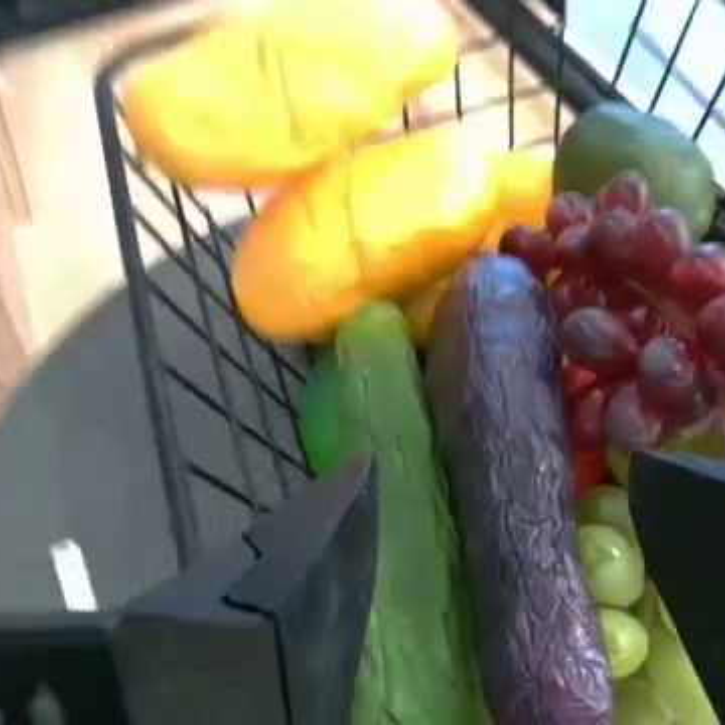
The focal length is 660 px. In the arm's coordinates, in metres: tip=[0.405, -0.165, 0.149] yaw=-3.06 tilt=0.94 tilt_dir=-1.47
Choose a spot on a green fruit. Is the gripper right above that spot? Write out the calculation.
Green fruit: at (621, 139)
Spot straight below the gripper: (500, 565)
Gap right in the image ≈ 0.053 m
Gap up in the image ≈ 0.166 m
Image right, in the arm's axes = (cos(yaw), sin(yaw)) = (cos(-3.06), sin(-3.06)) = (-0.997, -0.082)
Image up, in the arm's axes = (-sin(yaw), cos(yaw)) = (0.082, -0.997)
Move = gap right × image right + gap up × image up = 0.053 × (-0.997, -0.082) + 0.166 × (0.082, -0.997) = (-0.039, -0.170) m
Target = tip + move = (0.405, -0.165) + (-0.039, -0.170) = (0.366, -0.335) m
Distance to move = √((-0.039)² + (-0.170)²) = 0.174 m
Lined up (within 0.02 m)? 0.174 ≥ 0.02, so no
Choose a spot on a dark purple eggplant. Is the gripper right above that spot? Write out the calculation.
Dark purple eggplant: at (490, 343)
Spot straight below the gripper: (500, 565)
Gap right in the image ≈ -0.001 m
Gap up in the image ≈ 0.061 m
Image right, in the arm's axes = (cos(yaw), sin(yaw)) = (cos(-3.06), sin(-3.06)) = (-0.997, -0.082)
Image up, in the arm's axes = (-sin(yaw), cos(yaw)) = (0.082, -0.997)
Move = gap right × image right + gap up × image up = -0.001 × (-0.997, -0.082) + 0.061 × (0.082, -0.997) = (0.006, -0.061) m
Target = tip + move = (0.405, -0.165) + (0.006, -0.061) = (0.411, -0.226) m
Distance to move = √(0.006² + (-0.061)²) = 0.061 m
Lined up (within 0.02 m)? 0.061 ≥ 0.02, so no
